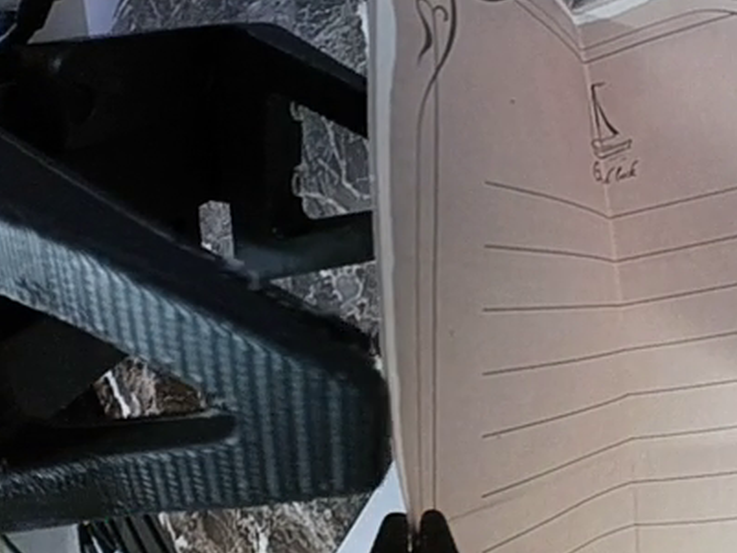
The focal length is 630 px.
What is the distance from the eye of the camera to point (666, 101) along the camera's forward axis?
0.165m

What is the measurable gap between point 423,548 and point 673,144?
13.6 cm

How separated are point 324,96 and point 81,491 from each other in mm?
93

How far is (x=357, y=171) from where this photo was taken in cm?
26.4

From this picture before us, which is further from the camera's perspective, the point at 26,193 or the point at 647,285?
the point at 647,285

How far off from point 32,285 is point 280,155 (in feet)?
0.313

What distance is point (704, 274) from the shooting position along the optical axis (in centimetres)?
15.4

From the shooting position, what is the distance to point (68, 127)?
0.102 metres

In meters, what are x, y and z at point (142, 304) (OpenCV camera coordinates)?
(-0.021, 0.003, 0.056)

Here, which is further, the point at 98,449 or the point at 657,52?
the point at 657,52

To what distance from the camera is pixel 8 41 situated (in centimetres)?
10.5

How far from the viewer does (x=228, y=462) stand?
0.063 m

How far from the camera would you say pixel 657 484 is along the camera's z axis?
0.513ft

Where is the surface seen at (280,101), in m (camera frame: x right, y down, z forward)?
(-0.021, -0.040, 0.141)

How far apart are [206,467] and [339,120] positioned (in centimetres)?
8.7

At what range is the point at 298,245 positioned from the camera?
149 millimetres

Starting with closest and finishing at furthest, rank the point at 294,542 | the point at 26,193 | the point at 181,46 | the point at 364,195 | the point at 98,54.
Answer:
1. the point at 26,193
2. the point at 98,54
3. the point at 181,46
4. the point at 364,195
5. the point at 294,542

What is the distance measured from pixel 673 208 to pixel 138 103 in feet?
0.462

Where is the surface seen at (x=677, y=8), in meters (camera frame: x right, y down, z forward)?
(0.095, -0.081, 0.165)

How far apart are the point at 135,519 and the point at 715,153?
1.397 ft

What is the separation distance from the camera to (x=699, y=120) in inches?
6.21

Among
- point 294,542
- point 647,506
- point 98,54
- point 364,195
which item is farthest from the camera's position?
point 294,542

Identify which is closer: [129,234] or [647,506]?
[129,234]
